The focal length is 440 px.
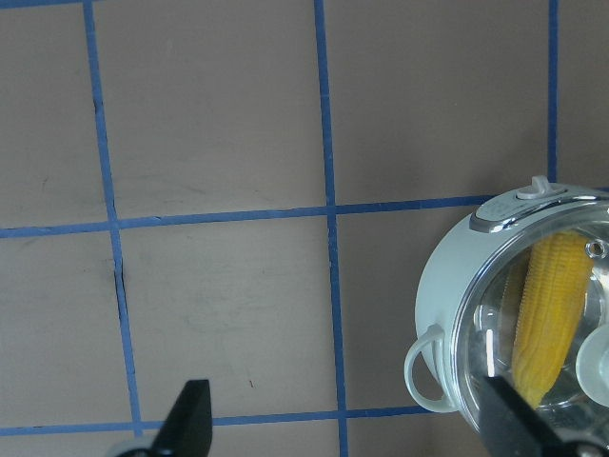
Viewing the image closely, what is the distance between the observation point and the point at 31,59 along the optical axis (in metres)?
0.462

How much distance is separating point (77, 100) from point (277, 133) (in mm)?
215

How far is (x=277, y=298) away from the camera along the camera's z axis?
0.493 m

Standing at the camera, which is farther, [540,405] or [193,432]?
[540,405]

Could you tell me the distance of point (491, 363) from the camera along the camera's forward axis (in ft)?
1.450

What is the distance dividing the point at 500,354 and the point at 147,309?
0.380 meters

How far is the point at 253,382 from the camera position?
0.505 m

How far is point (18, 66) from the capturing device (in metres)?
0.463

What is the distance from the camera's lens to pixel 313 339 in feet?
1.636

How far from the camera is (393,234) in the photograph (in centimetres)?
48.3

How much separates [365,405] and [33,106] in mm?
493

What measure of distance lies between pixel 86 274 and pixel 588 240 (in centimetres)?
50.9

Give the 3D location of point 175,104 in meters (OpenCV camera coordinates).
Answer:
(-0.141, -0.131, 0.467)

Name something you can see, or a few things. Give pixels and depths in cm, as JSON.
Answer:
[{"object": "pot", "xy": [445, 286], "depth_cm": 38.4}]

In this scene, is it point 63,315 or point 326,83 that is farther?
point 63,315

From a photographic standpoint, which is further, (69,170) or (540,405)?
(69,170)

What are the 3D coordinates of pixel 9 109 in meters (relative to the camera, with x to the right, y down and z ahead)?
(-0.320, -0.127, 0.469)

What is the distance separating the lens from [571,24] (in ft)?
1.491
